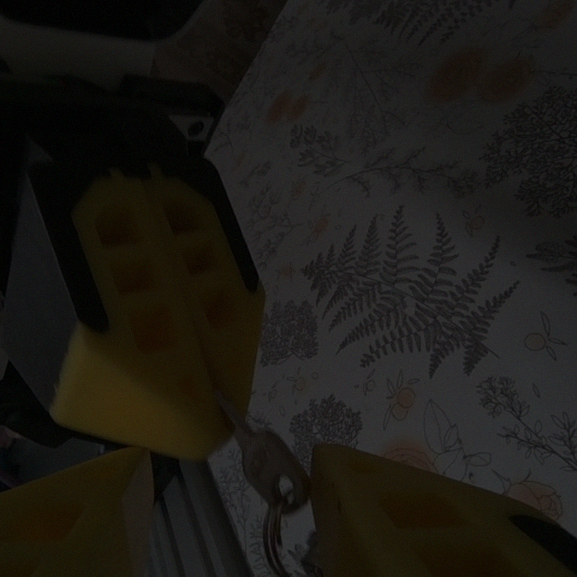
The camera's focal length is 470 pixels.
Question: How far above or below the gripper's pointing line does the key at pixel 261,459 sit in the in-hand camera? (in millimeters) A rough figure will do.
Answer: up by 2 millimeters

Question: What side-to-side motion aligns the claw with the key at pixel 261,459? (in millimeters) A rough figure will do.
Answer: right by 6 millimeters

